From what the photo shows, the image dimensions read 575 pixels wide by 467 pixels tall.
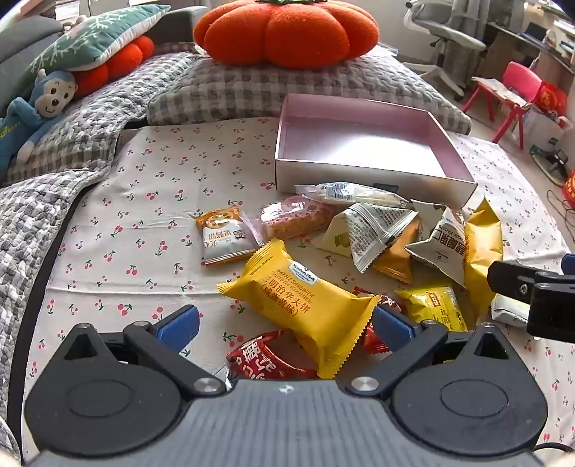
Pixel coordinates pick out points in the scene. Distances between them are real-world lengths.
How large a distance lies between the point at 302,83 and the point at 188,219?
12.00 inches

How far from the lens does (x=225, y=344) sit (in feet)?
0.692

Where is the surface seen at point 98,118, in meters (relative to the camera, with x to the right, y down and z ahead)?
(-0.329, -0.222, 0.348)

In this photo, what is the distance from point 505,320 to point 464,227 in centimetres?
11.2

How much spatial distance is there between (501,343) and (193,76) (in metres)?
0.537

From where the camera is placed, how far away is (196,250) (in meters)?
0.267

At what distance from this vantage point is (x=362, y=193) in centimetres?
24.6

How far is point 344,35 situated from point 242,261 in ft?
1.291

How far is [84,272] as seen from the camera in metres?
0.245

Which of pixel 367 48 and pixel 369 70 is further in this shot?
pixel 369 70

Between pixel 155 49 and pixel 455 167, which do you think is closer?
pixel 455 167

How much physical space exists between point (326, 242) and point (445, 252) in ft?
0.392

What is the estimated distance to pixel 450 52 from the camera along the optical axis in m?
1.338

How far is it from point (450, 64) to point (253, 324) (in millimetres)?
2299

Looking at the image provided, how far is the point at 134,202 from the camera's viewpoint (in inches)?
12.21

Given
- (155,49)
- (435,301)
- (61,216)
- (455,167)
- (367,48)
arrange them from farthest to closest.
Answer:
(155,49) → (367,48) → (455,167) → (61,216) → (435,301)

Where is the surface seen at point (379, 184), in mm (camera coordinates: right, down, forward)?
(106, -67, 283)

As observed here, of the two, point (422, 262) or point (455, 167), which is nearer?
point (422, 262)

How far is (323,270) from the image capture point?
252 mm

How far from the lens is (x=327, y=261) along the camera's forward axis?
10.16 inches

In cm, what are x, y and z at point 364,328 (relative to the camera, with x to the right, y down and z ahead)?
(6.1, 6.5, 19.2)

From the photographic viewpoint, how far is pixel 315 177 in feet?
0.933

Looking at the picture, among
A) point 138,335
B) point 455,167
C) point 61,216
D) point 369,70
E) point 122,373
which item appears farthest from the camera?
point 369,70
